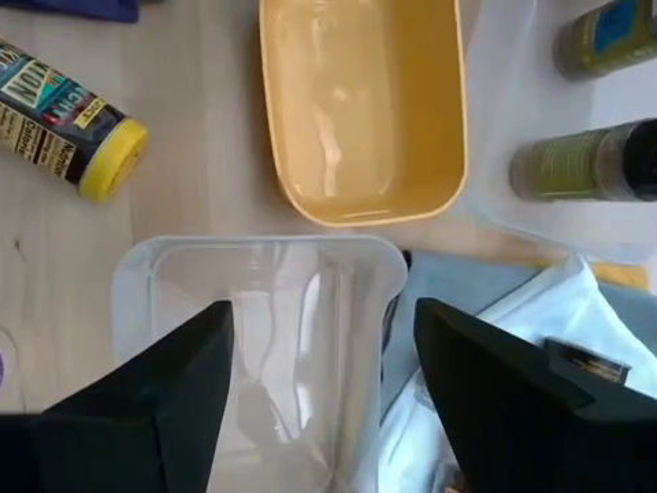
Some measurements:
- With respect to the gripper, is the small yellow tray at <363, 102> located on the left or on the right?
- Right.
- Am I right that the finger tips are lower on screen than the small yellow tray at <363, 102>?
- Yes.
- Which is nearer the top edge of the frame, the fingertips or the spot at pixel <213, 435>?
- The fingertips.
